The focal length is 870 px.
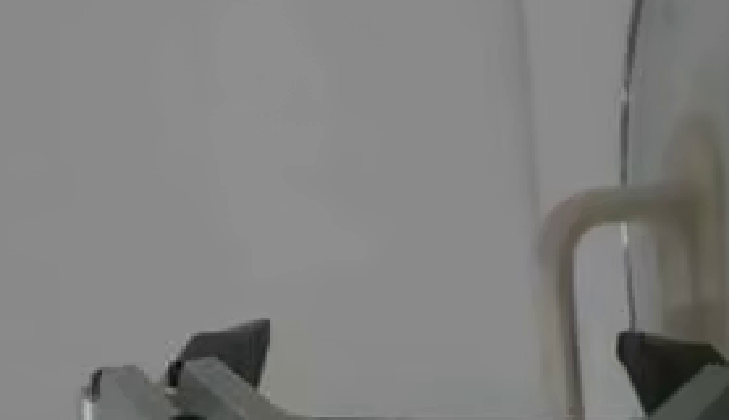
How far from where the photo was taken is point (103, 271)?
22.57 inches

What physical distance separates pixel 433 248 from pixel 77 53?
262 millimetres

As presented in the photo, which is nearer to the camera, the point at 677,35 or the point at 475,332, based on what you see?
the point at 677,35

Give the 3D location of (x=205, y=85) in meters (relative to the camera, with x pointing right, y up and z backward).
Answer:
(-0.103, 0.082, -0.561)

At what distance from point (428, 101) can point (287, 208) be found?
4.59 inches

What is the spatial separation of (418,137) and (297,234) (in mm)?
102

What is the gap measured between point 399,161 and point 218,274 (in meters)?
0.140

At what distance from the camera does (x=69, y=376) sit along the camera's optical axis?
1.900 feet

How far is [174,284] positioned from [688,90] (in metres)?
0.391

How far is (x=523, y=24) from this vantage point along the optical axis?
1.817 feet

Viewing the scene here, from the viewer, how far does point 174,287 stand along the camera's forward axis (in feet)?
1.901

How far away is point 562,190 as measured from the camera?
49.2 cm

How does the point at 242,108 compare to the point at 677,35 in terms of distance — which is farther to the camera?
the point at 242,108

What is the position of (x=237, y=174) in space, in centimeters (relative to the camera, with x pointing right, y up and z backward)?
(-8.3, 2.4, -57.0)

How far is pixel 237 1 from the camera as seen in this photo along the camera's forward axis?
0.554m

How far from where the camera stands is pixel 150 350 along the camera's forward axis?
0.582m

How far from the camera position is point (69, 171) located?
56.1cm

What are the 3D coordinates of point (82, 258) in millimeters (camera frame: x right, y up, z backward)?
(-182, -30, -570)

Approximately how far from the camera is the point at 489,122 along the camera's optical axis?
56.2 centimetres

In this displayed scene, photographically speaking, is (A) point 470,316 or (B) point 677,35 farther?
(A) point 470,316

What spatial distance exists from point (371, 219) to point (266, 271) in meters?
0.077
